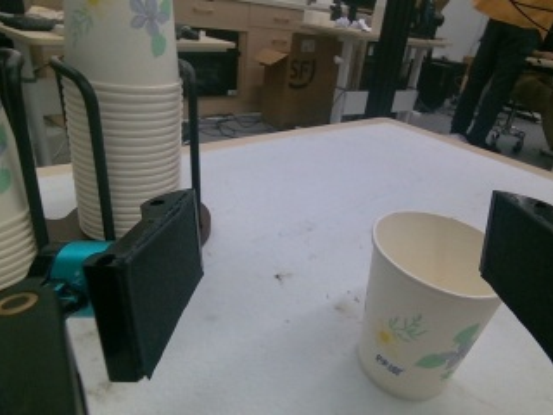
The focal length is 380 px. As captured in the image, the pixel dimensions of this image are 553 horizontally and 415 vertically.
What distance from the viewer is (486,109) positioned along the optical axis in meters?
2.549

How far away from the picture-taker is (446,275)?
0.212 m

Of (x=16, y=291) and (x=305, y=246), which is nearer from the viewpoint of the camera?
(x=16, y=291)

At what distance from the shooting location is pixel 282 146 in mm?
529

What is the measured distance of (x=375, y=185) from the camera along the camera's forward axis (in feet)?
1.443

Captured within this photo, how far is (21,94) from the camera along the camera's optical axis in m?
0.204

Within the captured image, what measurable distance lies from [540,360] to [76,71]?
32.8 cm

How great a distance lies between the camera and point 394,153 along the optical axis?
560mm

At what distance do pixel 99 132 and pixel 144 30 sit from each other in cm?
6.4

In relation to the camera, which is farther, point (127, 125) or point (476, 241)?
point (127, 125)

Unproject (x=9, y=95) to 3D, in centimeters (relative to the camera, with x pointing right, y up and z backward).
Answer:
(-13.4, 5.6, -20.0)

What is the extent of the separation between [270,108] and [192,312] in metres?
2.647

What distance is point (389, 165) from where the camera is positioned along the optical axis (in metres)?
0.510

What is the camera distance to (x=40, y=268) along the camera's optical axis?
7.8 cm

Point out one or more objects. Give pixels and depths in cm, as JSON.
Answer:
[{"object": "cup", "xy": [425, 313], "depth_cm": 15.8}, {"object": "stacks", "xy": [127, 121], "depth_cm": 23.6}]

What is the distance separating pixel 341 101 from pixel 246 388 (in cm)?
230.7

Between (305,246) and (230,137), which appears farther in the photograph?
(230,137)

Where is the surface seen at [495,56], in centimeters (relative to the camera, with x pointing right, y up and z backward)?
(151.4, 104.8, -246.3)
